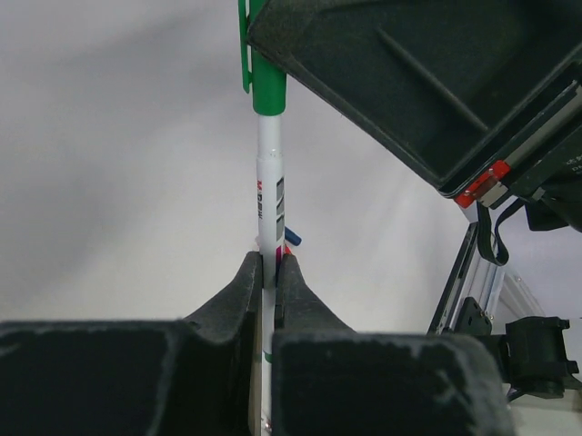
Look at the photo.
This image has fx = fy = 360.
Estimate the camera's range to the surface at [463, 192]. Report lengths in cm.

12.3 centimetres

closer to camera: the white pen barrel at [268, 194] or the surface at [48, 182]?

the white pen barrel at [268, 194]

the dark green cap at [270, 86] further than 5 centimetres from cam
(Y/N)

Y

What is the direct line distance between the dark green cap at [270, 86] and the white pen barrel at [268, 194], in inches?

1.4 inches

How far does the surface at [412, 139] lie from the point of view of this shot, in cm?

12.2 centimetres

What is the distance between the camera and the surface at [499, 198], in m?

0.121 metres

